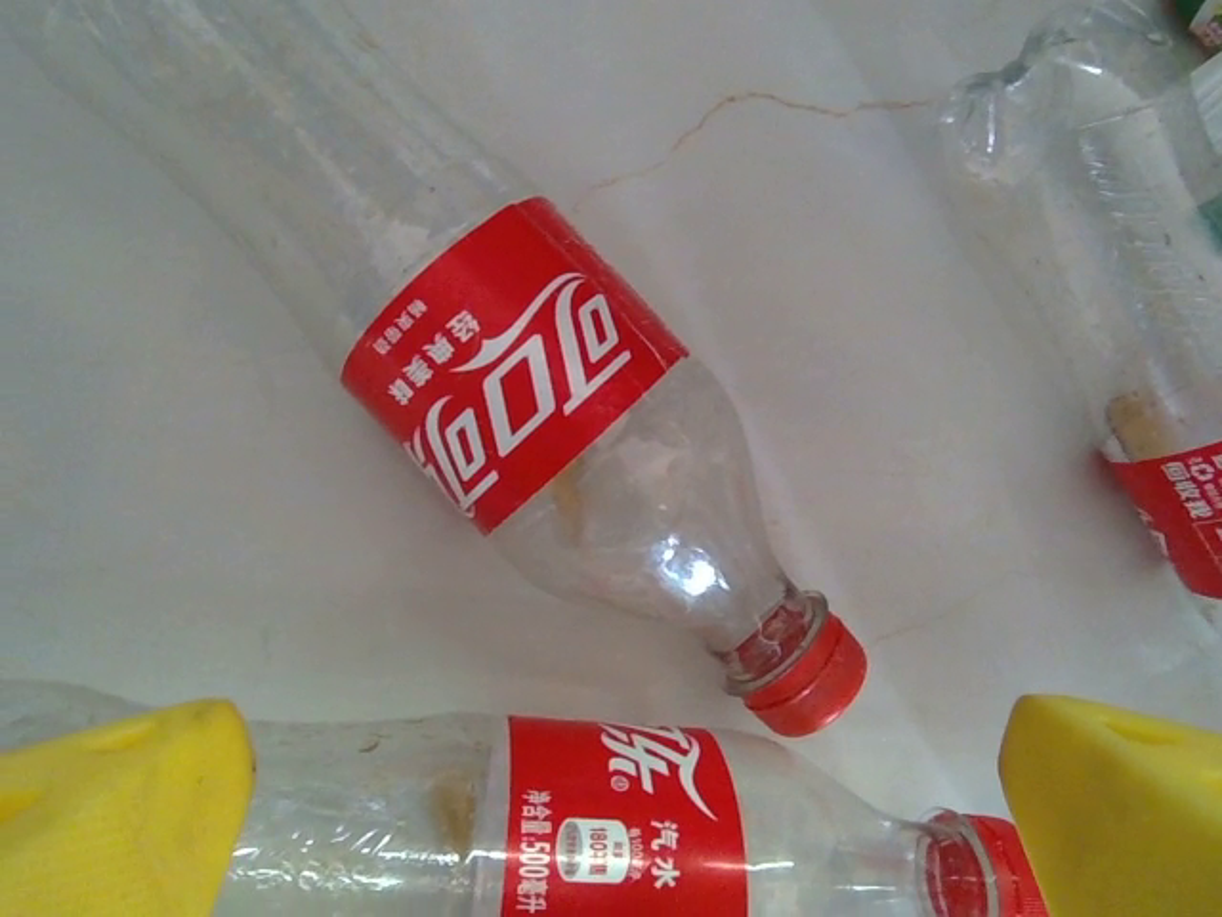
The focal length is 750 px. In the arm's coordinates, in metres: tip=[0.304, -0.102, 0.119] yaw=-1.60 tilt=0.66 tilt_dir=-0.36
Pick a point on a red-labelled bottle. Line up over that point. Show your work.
Red-labelled bottle: pixel (611, 831)
Spot straight below the gripper: (526, 662)
Error right in the picture ≈ 0.010 m
Error up in the picture ≈ -0.026 m
Picture right, in the arm's axes = (cos(yaw), sin(yaw)) = (cos(-1.60), sin(-1.60)) = (-0.029, -1.000)
Picture up, in the arm's axes = (-sin(yaw), cos(yaw)) = (1.000, -0.029)
Move = error right * picture right + error up * picture up = 0.010 * (-0.029, -1.000) + (-0.026) * (1.000, -0.029) = (-0.026, -0.009) m
New position = tip + move = (0.304, -0.102) + (-0.026, -0.009) = (0.278, -0.111) m
Length of the move = sqrt((-0.026)^2 + (-0.009)^2) = 0.028 m
Lined up before the move (within 0.02 m)? 0.028 >= 0.02, so no
